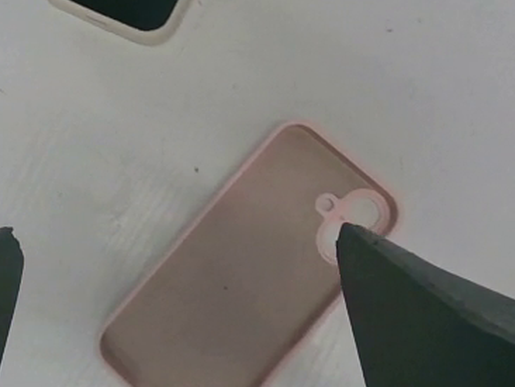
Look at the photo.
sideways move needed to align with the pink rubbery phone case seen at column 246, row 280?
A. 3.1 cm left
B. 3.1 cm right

B

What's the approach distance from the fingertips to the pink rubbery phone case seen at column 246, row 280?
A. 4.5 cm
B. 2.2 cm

A

